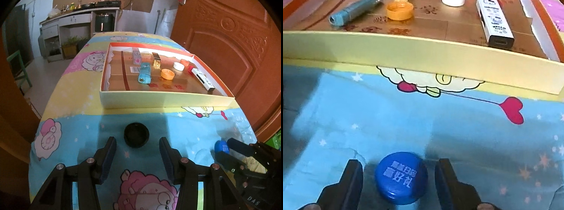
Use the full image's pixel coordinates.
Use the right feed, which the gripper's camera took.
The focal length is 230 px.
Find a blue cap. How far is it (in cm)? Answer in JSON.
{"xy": [401, 177], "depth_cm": 12.0}
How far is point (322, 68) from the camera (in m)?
0.201
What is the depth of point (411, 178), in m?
0.120
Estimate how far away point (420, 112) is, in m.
0.164
